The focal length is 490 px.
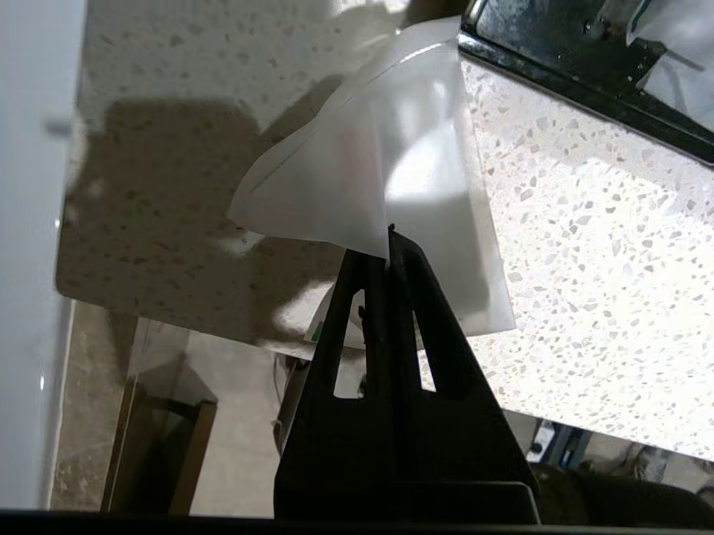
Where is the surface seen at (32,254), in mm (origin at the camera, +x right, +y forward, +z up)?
(-286, 414, 11)

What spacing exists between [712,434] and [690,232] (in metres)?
0.122

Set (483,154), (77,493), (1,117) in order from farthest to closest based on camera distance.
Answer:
(77,493), (1,117), (483,154)

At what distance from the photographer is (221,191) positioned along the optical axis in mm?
174

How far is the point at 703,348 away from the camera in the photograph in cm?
22.5

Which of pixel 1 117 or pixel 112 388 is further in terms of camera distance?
pixel 112 388

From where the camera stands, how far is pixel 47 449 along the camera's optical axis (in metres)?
0.521

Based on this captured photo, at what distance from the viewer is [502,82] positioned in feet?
0.545

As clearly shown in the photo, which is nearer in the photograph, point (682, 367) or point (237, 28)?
point (237, 28)

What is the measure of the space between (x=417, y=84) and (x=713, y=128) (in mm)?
118

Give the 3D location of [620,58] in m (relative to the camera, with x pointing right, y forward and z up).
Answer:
(0.088, 0.164, 0.070)

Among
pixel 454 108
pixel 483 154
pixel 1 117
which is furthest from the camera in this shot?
pixel 1 117

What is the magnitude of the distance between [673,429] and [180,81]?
10.87 inches

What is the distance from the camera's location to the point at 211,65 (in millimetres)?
157

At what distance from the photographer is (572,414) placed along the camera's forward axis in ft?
0.776

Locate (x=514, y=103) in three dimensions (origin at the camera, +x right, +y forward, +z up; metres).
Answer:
(0.054, 0.170, 0.057)

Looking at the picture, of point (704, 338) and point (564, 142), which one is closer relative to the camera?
point (564, 142)

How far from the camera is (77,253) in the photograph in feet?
0.590

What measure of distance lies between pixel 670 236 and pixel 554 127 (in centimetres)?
7.2

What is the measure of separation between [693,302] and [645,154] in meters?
0.077

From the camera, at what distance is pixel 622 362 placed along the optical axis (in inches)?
8.84

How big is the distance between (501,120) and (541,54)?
24mm

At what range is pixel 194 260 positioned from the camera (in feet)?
0.608
